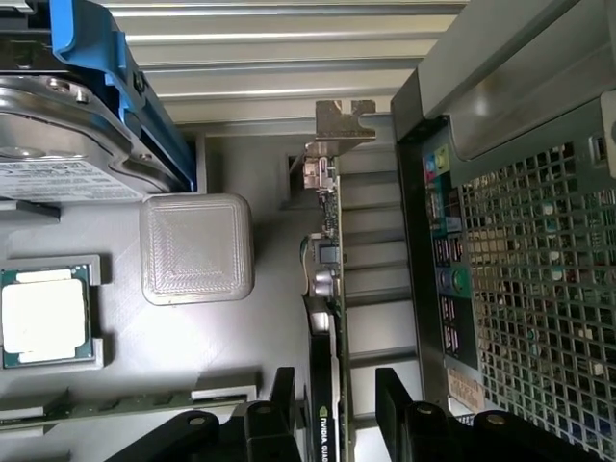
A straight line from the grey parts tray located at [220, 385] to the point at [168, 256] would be 14.2 cm long.
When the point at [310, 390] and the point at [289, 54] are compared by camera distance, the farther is the point at [289, 54].
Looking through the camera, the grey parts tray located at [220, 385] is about 21.4 cm away.
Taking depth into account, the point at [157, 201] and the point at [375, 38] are 22.6 cm apart.
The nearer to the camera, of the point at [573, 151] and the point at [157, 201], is the point at [157, 201].
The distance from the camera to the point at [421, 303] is 23.2 cm.
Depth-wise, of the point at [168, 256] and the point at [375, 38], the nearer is the point at [168, 256].
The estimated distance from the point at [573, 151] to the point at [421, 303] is 13.1 cm.
